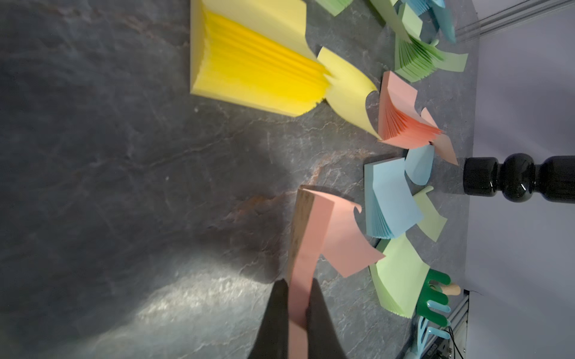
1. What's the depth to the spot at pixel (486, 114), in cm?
55.3cm
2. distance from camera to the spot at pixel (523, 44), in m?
0.517m
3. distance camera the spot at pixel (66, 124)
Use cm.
8.5cm
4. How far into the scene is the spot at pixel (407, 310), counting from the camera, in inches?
9.0in
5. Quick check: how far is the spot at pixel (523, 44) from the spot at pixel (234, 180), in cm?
81.0cm
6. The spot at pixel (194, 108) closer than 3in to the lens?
no
